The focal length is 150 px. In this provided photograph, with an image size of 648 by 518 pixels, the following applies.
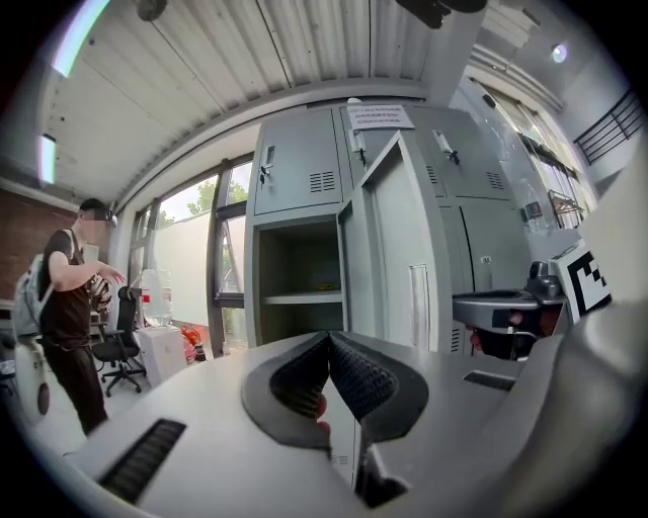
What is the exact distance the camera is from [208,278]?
117.2 centimetres

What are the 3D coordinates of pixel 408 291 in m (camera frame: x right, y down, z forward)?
(0.095, 0.038, 0.160)

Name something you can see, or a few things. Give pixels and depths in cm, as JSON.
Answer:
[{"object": "door", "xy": [399, 243], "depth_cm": 17.6}]

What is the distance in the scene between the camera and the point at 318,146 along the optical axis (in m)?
0.414

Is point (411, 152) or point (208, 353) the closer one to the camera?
point (411, 152)

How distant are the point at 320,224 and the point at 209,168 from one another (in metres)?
2.003

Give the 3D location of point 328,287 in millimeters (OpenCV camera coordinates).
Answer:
(15, 127, 647)

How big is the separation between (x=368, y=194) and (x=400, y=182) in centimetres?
7.9

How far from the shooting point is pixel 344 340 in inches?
3.56

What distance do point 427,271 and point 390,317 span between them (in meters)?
0.101

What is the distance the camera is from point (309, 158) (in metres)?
0.412

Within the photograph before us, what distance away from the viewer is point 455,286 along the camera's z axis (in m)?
0.300

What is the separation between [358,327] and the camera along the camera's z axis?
28.8 centimetres

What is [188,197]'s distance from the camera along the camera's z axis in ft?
5.012

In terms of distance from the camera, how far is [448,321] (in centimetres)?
10.7

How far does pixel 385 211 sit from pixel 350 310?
22.9cm

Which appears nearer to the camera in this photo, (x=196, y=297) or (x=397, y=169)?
(x=397, y=169)

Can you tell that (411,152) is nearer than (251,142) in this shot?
Yes
